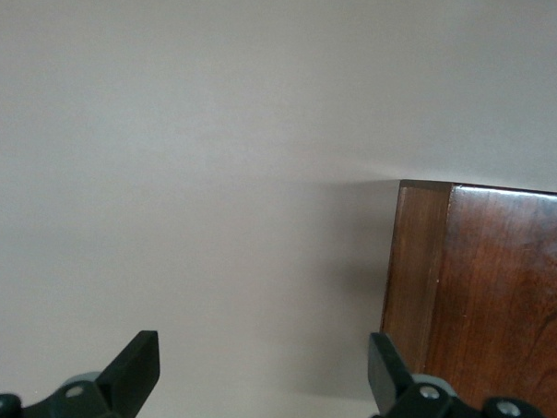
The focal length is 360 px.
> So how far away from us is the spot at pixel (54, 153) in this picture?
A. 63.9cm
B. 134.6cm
A
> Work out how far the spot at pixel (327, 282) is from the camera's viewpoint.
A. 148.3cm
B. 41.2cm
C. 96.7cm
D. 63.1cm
D
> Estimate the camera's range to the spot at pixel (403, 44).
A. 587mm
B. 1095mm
A
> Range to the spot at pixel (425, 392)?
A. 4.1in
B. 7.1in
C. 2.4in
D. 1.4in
A
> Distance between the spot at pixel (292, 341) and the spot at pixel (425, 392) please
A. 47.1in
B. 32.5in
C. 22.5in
C
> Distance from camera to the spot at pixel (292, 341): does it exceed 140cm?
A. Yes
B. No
B
